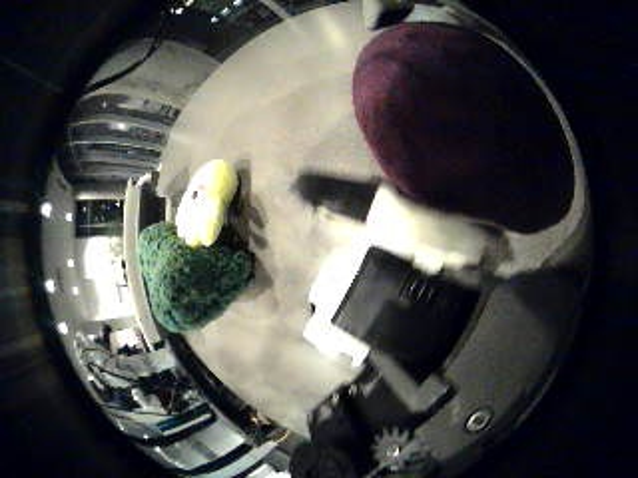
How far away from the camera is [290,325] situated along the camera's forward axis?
0.12m

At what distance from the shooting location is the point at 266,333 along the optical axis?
140mm

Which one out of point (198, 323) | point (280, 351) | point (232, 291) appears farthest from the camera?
point (280, 351)

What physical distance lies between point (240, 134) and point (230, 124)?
47 millimetres

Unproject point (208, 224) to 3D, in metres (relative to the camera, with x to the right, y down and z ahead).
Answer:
(-0.079, -0.009, 0.095)

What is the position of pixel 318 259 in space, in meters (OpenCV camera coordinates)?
(0.001, 0.018, 0.110)

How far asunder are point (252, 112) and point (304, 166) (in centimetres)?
12.6

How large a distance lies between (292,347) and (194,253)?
123 mm

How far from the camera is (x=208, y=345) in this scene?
0.23 metres

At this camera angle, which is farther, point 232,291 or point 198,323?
point 232,291

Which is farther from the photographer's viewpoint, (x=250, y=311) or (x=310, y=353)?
(x=250, y=311)

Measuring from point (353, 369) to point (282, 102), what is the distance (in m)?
0.27

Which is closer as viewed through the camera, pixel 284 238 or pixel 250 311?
pixel 284 238

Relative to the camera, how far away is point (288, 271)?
123 mm

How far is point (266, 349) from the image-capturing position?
142 mm

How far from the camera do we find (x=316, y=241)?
110mm

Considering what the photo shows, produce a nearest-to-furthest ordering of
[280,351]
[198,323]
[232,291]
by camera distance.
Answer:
[198,323] → [232,291] → [280,351]

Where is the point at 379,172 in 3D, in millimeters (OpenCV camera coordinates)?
(41, -41, 89)

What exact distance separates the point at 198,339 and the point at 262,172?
0.43 meters

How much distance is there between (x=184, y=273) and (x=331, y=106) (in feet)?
0.56

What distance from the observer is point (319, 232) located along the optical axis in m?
0.11

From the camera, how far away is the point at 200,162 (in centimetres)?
20.6

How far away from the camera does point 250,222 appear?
14.2 centimetres
